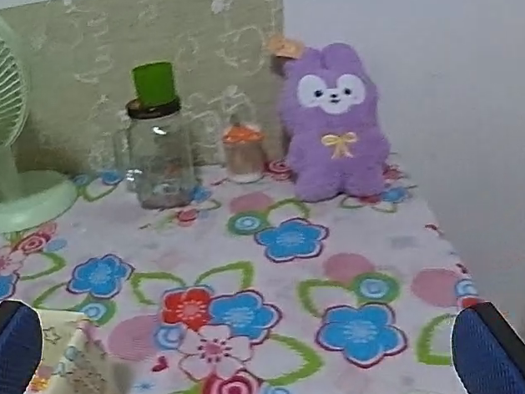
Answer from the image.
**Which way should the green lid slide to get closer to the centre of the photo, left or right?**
Right.

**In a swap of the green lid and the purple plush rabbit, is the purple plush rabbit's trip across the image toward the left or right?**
Left.

